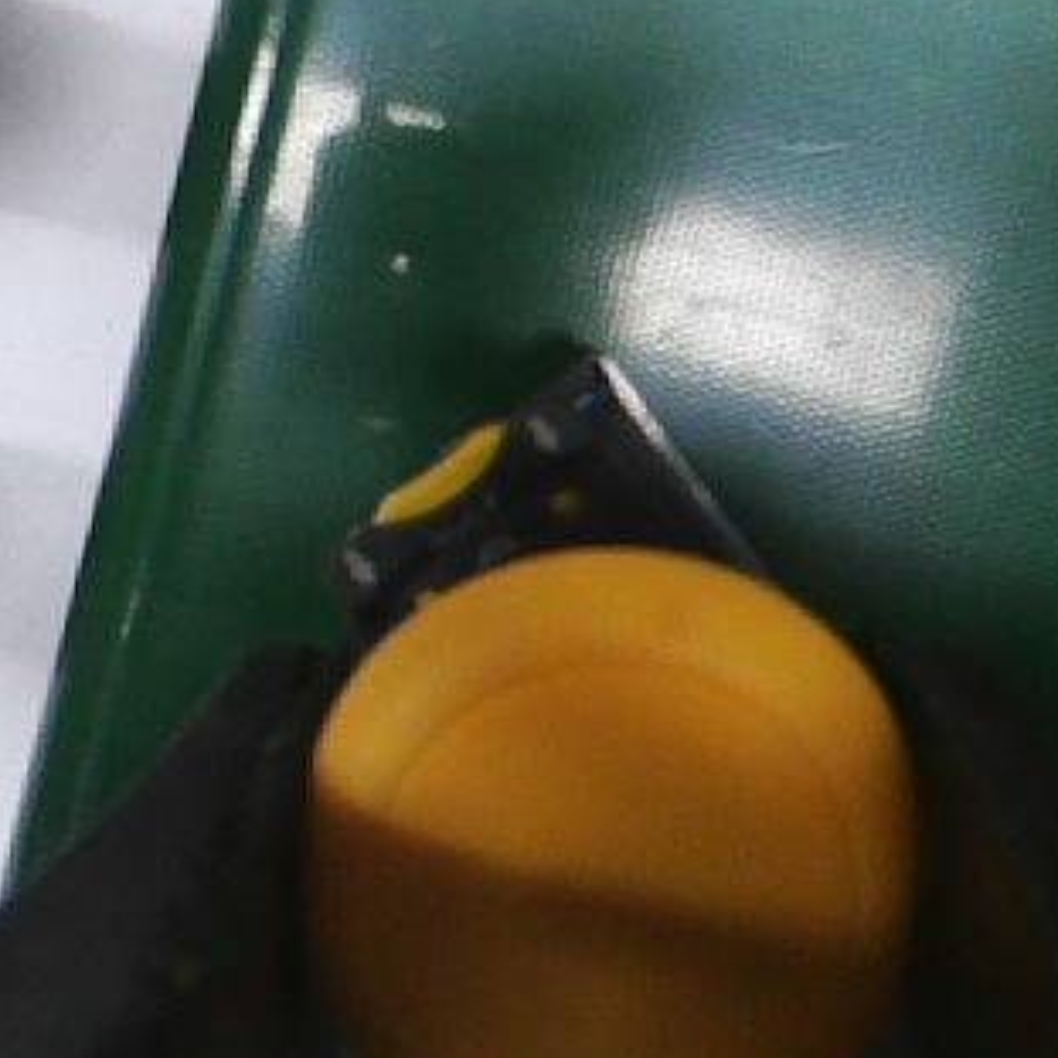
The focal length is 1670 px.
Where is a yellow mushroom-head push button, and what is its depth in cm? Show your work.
Pixel: (617, 821)
Opposite edges: (311, 864), (910, 864)
Size in pixels = 910 - 311 = 599 px
Actual size ~ 3.5 cm
Depth = focal length * actual size / size in pixels = 1670 * 3.5 / 599 = 9.8 cm
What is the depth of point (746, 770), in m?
0.099
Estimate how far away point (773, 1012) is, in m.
0.097
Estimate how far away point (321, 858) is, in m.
0.096
